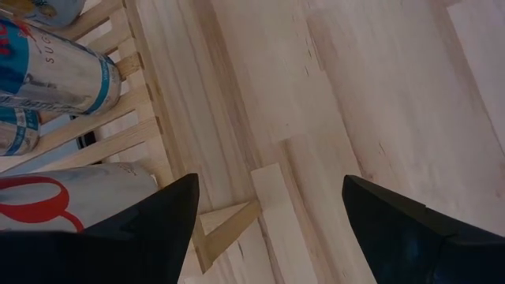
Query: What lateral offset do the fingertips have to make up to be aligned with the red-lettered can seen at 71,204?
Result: About 9.8 centimetres left.
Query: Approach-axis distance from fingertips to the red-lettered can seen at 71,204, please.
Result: Looks like 0.7 centimetres.
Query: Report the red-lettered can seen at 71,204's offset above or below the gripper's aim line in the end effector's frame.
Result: 1.3 centimetres down.
